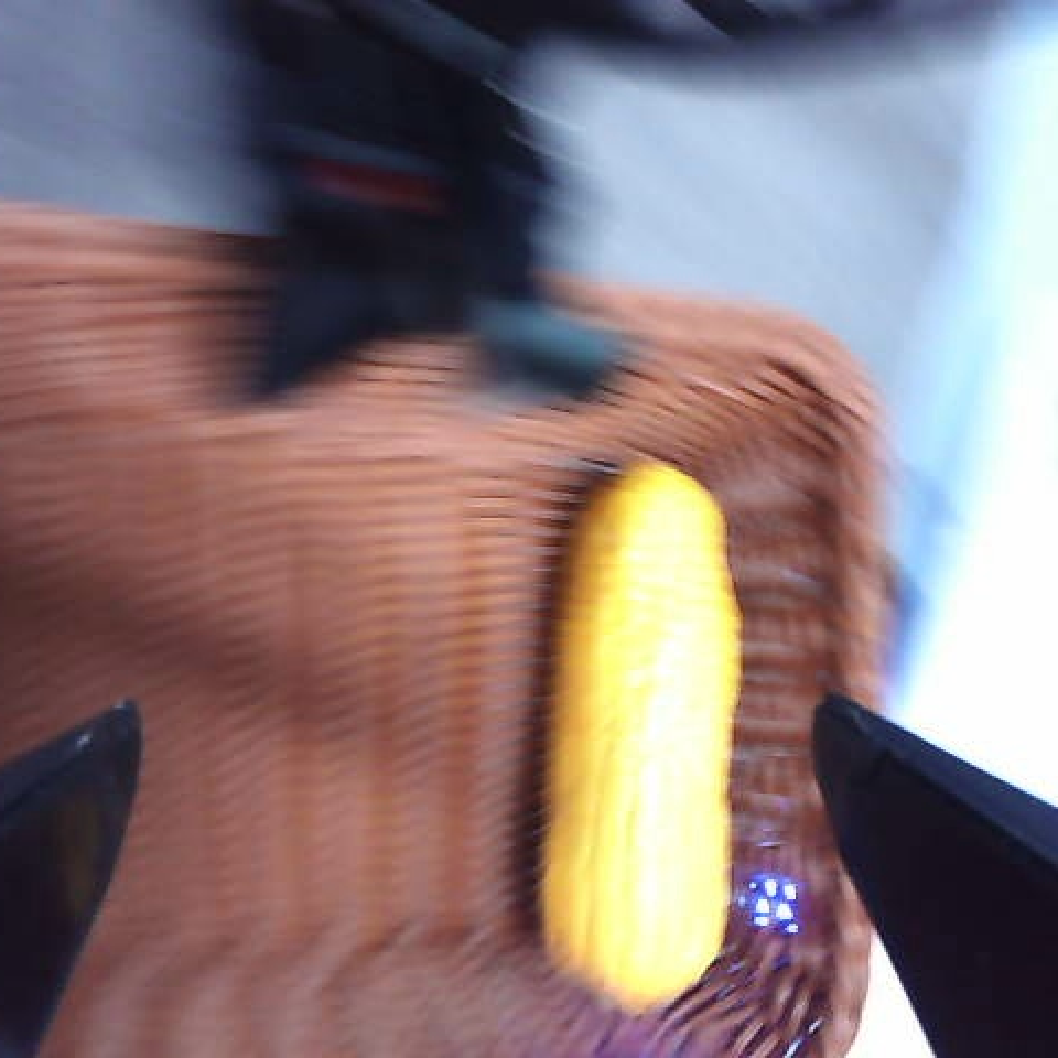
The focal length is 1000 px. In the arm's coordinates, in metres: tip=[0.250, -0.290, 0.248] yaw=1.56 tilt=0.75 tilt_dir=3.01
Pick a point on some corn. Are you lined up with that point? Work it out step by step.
Corn: at (640, 728)
Going straight down, the gripper lands at: (416, 839)
Error right in the image ≈ 0.057 m
Error up in the image ≈ 0.027 m
Image right, in the arm's axes = (cos(yaw), sin(yaw)) = (cos(1.56), sin(1.56)) = (0.011, 1.000)
Image up, in the arm's axes = (-sin(yaw), cos(yaw)) = (-1.000, 0.011)
Move = error right × image right + error up × image up = 0.057 × (0.011, 1.000) + 0.027 × (-1.000, 0.011) = (-0.026, 0.057) m
New position = tip + move = (0.250, -0.290) + (-0.026, 0.057) = (0.224, -0.233) m
Distance to move = √((-0.026)² + 0.057²) = 0.063 m
Lined up (within 0.02 m)? 0.063 ≥ 0.02, so no
